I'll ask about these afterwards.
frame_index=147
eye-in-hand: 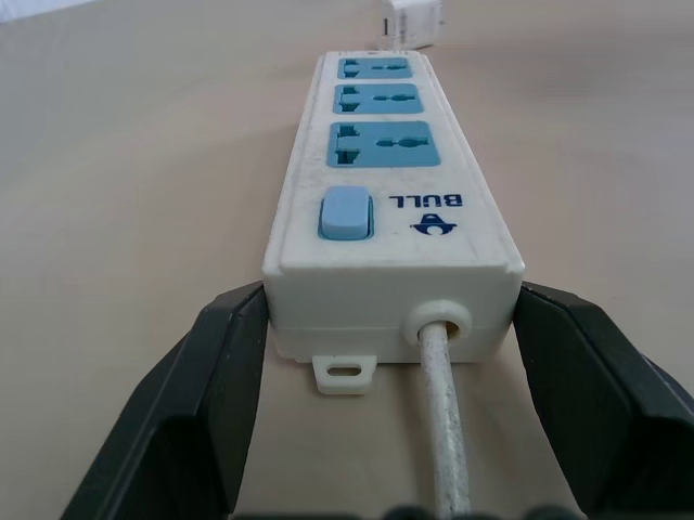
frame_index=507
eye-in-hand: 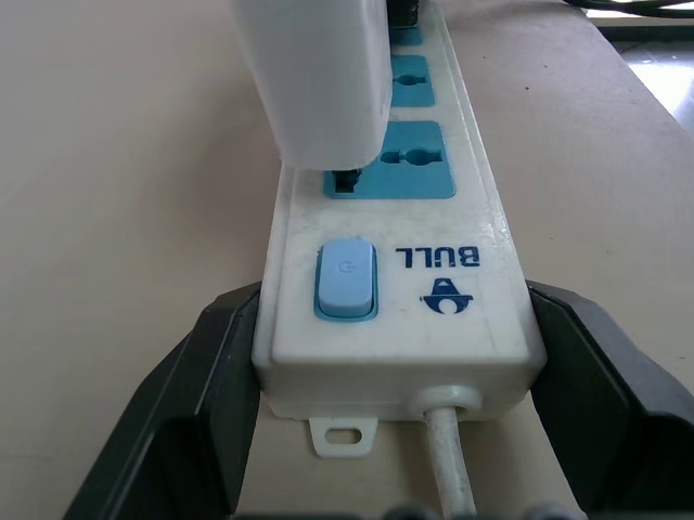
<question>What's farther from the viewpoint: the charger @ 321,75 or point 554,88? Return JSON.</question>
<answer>{"estimate": "point 554,88"}</answer>
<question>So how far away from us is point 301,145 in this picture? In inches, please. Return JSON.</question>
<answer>{"estimate_in": 3.6}</answer>
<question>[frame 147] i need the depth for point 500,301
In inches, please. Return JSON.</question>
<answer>{"estimate_in": 3.6}</answer>
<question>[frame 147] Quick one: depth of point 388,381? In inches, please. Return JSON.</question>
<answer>{"estimate_in": 4.2}</answer>
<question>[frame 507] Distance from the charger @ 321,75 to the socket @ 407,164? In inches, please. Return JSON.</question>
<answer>{"estimate_in": 1.8}</answer>
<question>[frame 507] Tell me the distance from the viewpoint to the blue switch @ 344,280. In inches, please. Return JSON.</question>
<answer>{"estimate_in": 3.4}</answer>
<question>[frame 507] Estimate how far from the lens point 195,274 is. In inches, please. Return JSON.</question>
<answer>{"estimate_in": 5.1}</answer>
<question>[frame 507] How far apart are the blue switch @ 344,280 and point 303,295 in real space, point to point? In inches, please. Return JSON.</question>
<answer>{"estimate_in": 0.4}</answer>
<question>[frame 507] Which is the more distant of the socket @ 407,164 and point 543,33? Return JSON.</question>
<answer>{"estimate": "point 543,33"}</answer>
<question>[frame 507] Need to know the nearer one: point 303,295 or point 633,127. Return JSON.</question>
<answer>{"estimate": "point 303,295"}</answer>
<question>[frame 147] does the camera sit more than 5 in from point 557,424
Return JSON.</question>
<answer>{"estimate": false}</answer>
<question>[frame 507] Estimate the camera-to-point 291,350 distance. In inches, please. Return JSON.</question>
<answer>{"estimate_in": 3.1}</answer>
